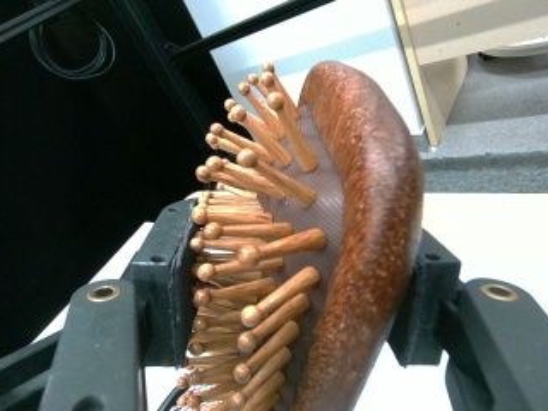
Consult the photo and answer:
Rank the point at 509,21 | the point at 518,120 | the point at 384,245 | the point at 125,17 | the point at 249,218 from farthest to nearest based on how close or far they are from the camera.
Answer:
1. the point at 518,120
2. the point at 125,17
3. the point at 509,21
4. the point at 249,218
5. the point at 384,245

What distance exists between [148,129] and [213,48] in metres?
0.443

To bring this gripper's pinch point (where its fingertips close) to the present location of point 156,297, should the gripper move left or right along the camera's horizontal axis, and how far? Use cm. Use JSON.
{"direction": "left", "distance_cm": 2.6}

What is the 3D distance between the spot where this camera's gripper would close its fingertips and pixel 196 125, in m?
1.358

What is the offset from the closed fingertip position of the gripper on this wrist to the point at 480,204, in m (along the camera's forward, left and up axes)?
(0.226, -0.179, 0.007)

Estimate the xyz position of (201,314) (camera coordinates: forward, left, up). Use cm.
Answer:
(8.8, 1.8, -2.6)

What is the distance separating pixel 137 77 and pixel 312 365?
149.6cm

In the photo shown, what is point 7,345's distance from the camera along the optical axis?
110.3 centimetres

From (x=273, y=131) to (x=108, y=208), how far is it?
1398 mm

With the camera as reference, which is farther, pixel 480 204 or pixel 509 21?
pixel 509 21

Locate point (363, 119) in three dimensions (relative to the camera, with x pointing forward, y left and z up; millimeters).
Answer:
(77, -18, 18)

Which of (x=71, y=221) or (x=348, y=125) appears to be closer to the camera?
(x=348, y=125)

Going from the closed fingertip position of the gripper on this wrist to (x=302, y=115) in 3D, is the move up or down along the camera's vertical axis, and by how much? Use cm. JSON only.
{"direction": "up", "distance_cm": 3.2}

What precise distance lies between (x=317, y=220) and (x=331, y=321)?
2.6 centimetres

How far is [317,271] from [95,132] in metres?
1.401

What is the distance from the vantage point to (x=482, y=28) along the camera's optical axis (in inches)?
43.40

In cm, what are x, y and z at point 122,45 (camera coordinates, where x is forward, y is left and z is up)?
(129.5, 54.6, 57.6)

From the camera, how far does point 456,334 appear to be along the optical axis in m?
0.076

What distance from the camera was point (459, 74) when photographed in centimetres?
160.9

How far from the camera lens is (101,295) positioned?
2.86 inches

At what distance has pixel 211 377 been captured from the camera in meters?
0.089

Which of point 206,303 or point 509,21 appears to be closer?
point 206,303

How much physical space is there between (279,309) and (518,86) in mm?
1749

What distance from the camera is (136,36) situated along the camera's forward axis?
123.8cm

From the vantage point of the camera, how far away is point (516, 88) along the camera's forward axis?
4.861ft

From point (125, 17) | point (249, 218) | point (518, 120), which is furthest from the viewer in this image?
point (518, 120)

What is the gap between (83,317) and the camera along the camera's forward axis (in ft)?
0.211
